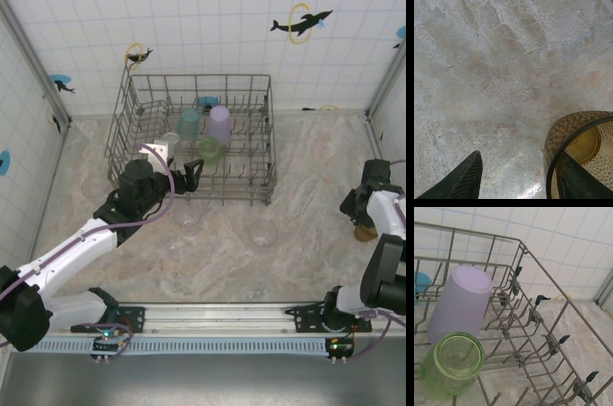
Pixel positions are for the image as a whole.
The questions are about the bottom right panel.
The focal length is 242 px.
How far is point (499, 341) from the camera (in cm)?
49.8
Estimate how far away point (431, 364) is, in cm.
29.9
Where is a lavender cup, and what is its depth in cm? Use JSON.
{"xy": [462, 301], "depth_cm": 33.0}
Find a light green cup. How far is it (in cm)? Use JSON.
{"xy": [452, 364], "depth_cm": 29.8}
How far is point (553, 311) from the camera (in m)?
0.688
